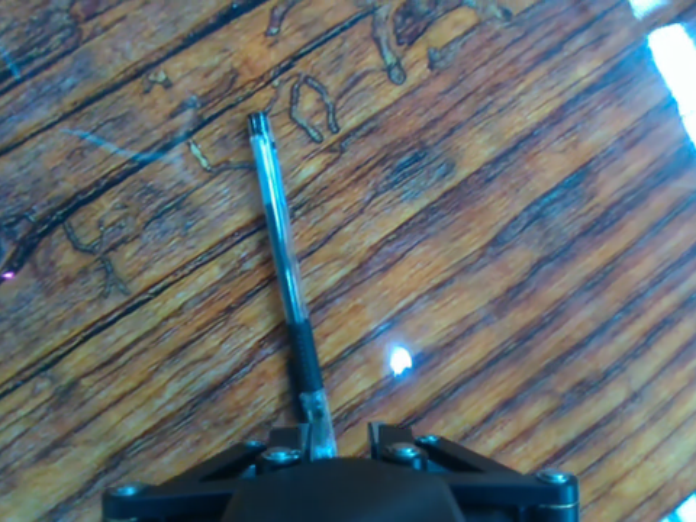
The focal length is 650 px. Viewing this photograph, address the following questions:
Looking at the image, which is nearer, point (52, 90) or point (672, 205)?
point (52, 90)

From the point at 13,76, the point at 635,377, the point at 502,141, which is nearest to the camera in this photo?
the point at 13,76

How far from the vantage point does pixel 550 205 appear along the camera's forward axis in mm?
282

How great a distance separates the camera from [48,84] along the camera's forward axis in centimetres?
24.5

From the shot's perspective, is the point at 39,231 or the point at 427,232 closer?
the point at 39,231

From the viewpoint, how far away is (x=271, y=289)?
0.268 meters

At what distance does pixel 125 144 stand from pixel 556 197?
0.586ft

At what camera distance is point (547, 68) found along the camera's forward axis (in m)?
0.275

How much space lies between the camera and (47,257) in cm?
25.2

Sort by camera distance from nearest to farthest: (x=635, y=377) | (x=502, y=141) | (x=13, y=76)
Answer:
1. (x=13, y=76)
2. (x=502, y=141)
3. (x=635, y=377)

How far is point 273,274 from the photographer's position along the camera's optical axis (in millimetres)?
267

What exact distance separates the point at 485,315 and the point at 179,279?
13.0 centimetres

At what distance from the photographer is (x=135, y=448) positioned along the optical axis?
0.266 m

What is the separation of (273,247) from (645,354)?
0.175m

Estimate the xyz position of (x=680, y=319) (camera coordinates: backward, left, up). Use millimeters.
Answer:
(-298, -151, -27)

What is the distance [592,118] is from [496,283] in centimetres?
8.2

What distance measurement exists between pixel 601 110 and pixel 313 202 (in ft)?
0.425

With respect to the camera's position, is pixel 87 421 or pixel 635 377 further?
pixel 635 377

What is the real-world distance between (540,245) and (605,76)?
3.03 inches

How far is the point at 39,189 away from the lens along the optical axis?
24.9 cm

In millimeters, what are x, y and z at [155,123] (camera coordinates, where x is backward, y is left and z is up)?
(-253, 74, 53)

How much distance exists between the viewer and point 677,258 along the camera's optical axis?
0.295m

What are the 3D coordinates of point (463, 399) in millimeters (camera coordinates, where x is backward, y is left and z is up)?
(-286, -50, -60)
